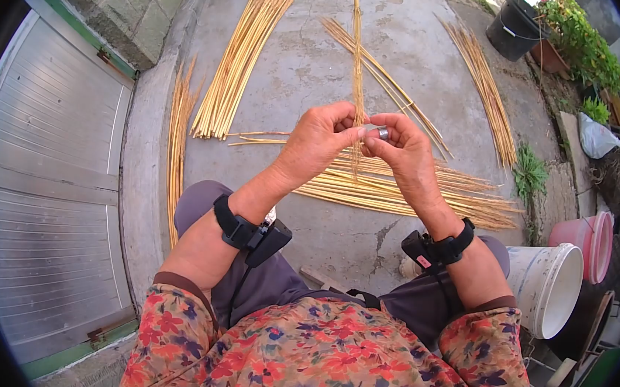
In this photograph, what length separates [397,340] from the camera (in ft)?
0.708

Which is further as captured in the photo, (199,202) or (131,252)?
(131,252)

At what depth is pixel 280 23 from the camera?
31.93 inches

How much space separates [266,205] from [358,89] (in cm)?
17.1

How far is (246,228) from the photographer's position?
250 mm

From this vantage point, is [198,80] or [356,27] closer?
[356,27]

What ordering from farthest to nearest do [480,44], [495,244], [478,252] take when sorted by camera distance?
[480,44] > [495,244] > [478,252]

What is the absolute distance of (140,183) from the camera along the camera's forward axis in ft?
2.290

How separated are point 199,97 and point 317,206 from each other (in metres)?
0.646

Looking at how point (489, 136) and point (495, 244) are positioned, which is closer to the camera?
point (495, 244)

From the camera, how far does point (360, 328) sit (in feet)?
0.820

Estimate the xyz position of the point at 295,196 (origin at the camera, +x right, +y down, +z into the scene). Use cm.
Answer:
(-4.7, 1.0, 73.0)

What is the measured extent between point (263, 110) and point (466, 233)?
738 mm

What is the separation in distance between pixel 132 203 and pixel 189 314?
765mm

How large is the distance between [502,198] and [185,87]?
1.399 metres

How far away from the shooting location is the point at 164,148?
0.731 meters

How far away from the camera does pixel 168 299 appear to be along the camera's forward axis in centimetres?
19.6

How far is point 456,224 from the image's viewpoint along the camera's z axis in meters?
0.234

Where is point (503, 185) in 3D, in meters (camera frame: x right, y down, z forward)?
(0.810, -0.028, 0.698)

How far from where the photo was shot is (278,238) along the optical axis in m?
0.286

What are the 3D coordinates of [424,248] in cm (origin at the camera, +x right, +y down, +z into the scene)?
(15.8, 7.7, 28.1)

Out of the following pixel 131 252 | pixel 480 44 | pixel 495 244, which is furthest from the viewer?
pixel 480 44

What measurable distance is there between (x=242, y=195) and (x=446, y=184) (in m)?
0.727
